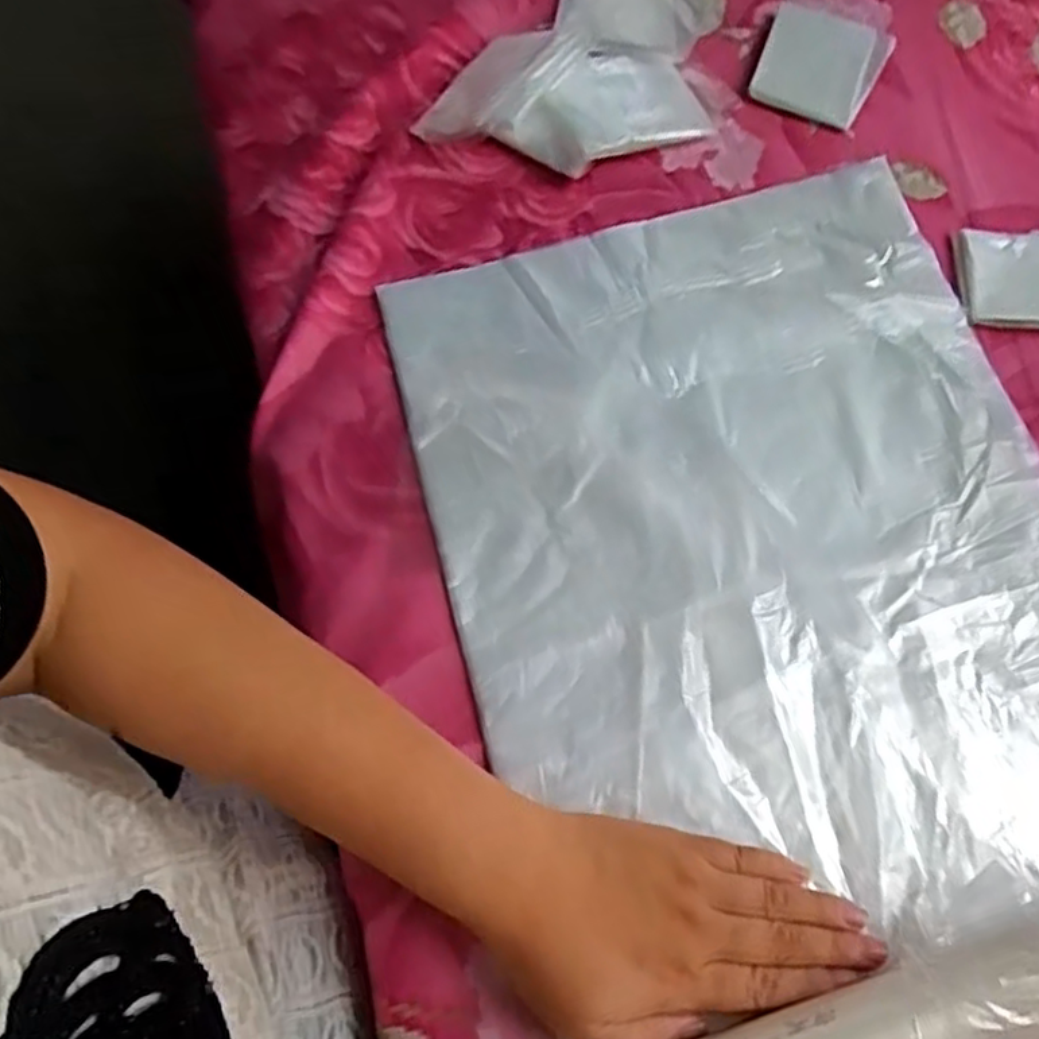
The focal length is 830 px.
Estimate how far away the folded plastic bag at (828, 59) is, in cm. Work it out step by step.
Opposite edges: (763, 43), (874, 85)
Real size ≈ 7.4 cm
Size in pixels = √((874 - 763)² + (85 - 43)²) = 119 px
Distance = focal length × real size / size in pixels = 830 × 7.4 / 119 = 51.6 cm
